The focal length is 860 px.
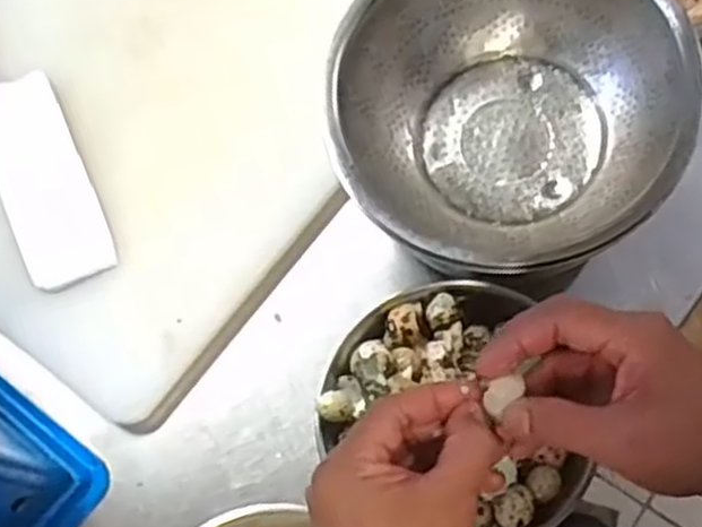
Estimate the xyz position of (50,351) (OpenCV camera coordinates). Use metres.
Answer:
(-0.211, 0.064, 0.634)

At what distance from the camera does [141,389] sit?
620 millimetres

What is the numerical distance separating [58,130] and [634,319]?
46.4 cm

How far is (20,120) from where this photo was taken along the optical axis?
689 millimetres

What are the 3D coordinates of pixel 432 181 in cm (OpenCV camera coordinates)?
(5.8, -5.6, 60.7)

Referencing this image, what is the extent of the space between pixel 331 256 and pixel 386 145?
91mm

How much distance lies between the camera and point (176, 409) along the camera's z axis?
2.033ft

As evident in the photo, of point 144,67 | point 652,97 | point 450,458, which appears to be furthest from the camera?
point 144,67

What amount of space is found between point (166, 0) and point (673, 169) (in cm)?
42.6

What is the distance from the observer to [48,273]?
2.133 ft

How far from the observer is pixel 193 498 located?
59.8 cm

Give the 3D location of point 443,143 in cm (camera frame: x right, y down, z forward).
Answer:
(6.7, -8.4, 61.8)

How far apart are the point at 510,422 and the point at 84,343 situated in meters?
0.336

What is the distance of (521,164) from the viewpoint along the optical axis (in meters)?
0.605

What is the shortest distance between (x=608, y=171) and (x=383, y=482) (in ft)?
0.965

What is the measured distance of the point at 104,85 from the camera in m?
0.681

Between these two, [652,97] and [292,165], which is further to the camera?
[292,165]

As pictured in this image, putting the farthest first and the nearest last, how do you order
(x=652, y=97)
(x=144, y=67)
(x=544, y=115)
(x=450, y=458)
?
(x=144, y=67), (x=544, y=115), (x=652, y=97), (x=450, y=458)

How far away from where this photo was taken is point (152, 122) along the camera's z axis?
2.137 ft

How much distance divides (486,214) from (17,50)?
0.384m

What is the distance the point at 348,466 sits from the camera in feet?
1.331

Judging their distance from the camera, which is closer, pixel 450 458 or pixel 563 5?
pixel 450 458
